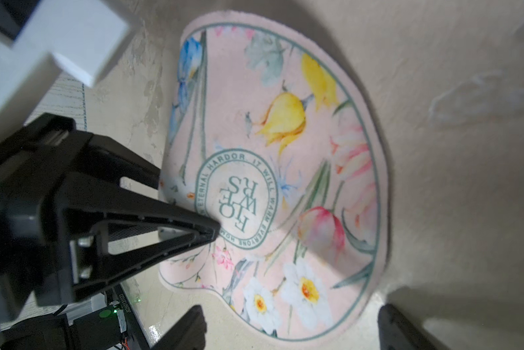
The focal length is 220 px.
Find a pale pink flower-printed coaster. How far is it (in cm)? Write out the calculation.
Position in the image: (275, 157)
Edge pixels: (256, 331), (301, 34)
Apparent size = √((301 - 256)² + (331 - 34)²) = 300 px
Real size ≈ 16.8 cm
Distance from the camera = focal length × real size / apparent size = 220 × 16.8 / 300 = 12.3 cm
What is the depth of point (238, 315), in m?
0.168
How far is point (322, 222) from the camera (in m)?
0.111
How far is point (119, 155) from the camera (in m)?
0.138
